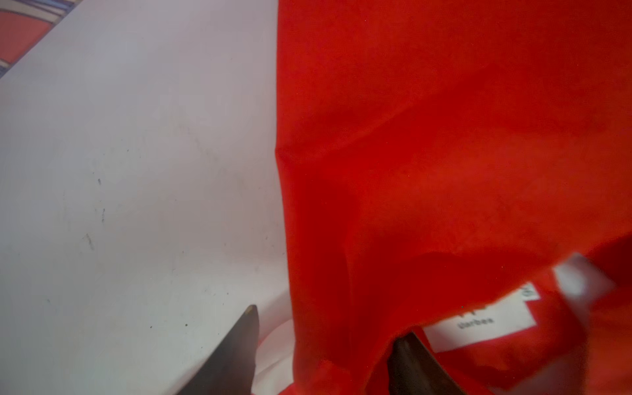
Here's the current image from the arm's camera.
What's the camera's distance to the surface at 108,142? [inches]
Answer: 7.6 inches
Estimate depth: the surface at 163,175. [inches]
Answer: 6.8 inches
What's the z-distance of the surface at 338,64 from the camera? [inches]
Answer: 5.0 inches
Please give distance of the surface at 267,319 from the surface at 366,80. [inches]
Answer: 5.8 inches
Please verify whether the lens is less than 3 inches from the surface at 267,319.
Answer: no
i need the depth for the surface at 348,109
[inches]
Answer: 4.9 inches
